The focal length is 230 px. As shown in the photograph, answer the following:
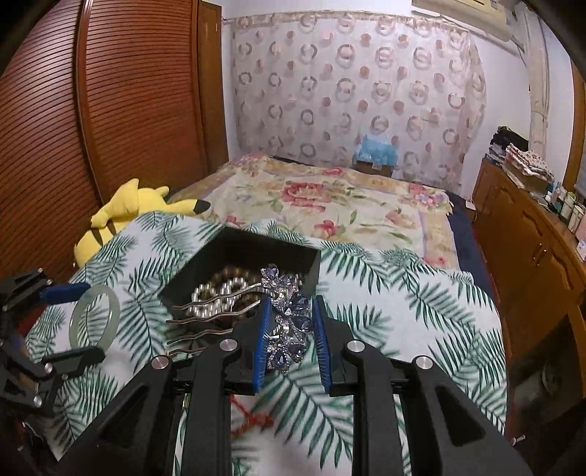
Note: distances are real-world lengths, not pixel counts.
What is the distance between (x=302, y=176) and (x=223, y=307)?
3.782ft

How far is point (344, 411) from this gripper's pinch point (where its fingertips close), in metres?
0.123

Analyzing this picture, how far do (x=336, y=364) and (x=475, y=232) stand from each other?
2090 millimetres

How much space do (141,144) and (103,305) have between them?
921 mm

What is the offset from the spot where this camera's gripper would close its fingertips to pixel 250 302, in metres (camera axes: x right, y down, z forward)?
(-0.044, 0.022, 0.100)

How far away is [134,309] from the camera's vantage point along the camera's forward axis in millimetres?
241

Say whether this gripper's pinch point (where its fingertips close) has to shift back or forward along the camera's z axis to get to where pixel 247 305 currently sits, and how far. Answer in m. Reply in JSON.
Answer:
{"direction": "forward", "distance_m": 0.098}

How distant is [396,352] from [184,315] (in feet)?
0.709

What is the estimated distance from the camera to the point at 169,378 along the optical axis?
59 mm

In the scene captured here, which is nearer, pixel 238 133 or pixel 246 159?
pixel 246 159

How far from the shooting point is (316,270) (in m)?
0.237

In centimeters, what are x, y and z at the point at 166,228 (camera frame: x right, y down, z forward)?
(-23.5, -3.5, 37.8)

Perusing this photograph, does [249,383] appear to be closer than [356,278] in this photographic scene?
Yes

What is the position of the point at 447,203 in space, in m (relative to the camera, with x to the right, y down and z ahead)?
(0.866, -0.246, 1.024)

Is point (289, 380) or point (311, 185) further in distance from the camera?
point (311, 185)

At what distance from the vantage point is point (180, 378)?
2.49 inches

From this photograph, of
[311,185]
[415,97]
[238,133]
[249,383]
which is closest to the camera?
[249,383]

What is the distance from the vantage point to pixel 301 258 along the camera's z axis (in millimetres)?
255

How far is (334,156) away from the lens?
1925mm

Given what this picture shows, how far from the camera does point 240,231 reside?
270 millimetres

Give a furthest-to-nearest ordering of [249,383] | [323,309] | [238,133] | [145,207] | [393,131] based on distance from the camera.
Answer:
1. [238,133]
2. [393,131]
3. [145,207]
4. [323,309]
5. [249,383]

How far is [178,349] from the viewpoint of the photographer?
0.205 meters

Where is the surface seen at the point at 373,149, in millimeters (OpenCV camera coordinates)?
(698, -833, 1710)

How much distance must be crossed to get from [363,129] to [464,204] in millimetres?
1087

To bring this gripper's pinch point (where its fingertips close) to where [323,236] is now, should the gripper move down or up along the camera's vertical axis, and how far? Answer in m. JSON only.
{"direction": "up", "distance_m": 0.076}

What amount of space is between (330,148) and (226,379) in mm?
2089

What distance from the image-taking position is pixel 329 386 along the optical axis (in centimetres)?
6.5
